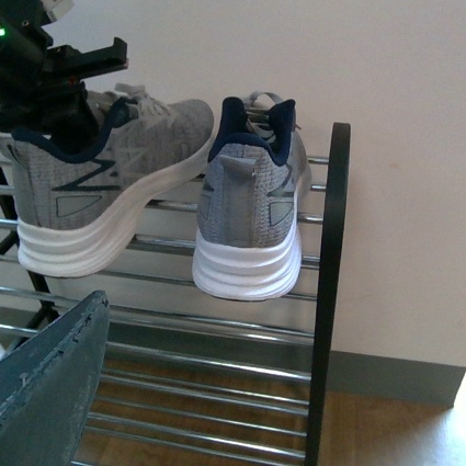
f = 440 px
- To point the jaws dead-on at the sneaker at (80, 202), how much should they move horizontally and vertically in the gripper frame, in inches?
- Move 5.5 in left and 3.5 in down.
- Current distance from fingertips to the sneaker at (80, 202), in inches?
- 10.5 in in a straight line.
